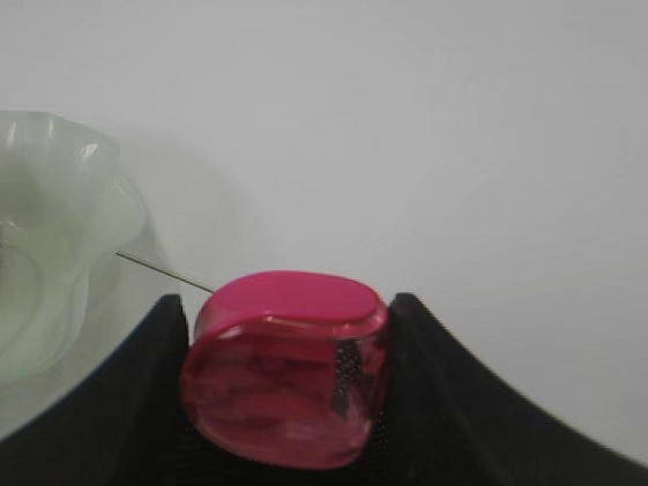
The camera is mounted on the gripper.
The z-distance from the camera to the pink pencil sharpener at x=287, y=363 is one hundred one millimetres.
